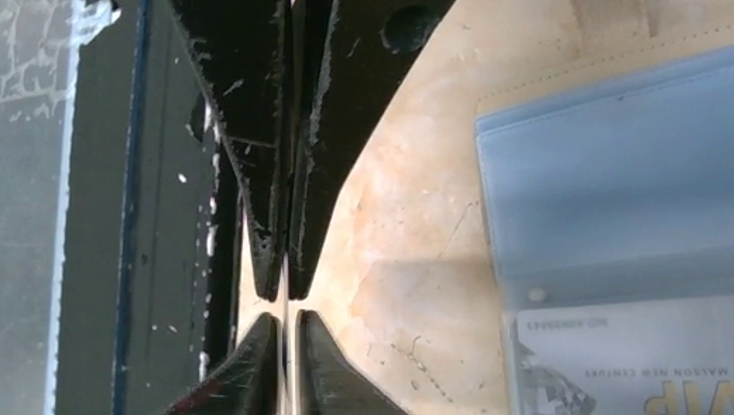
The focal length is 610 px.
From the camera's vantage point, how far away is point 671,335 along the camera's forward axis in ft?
0.629

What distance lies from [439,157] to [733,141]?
9.6cm

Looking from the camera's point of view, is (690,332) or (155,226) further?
(155,226)

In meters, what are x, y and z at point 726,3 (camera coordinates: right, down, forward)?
(0.112, -0.064, 0.206)

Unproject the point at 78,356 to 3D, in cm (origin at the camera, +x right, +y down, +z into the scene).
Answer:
(-16.8, 8.6, 33.5)

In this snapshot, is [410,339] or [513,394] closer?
[513,394]

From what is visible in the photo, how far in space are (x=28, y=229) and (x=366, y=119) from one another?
1.120ft

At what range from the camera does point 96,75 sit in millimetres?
349

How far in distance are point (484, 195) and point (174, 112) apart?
17.7 centimetres

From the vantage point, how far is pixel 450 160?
0.801 feet

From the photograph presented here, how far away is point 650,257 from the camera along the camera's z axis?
0.200 metres

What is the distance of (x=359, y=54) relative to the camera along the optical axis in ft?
0.310

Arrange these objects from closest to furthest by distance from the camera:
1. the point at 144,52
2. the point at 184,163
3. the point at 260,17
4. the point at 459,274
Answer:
1. the point at 260,17
2. the point at 459,274
3. the point at 184,163
4. the point at 144,52

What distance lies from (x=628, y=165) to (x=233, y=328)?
184mm

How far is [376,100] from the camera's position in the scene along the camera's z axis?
0.103 m

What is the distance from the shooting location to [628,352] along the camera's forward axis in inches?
7.74

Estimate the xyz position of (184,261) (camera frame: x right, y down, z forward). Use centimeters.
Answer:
(-9.4, 2.8, 30.6)

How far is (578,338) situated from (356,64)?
0.145 meters

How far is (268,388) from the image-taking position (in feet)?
0.311

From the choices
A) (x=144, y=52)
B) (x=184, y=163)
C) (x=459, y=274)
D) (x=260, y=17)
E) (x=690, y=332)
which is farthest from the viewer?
(x=144, y=52)

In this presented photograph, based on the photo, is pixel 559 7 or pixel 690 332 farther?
pixel 559 7

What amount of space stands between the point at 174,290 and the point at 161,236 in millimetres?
30

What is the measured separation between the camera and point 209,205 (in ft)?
0.991
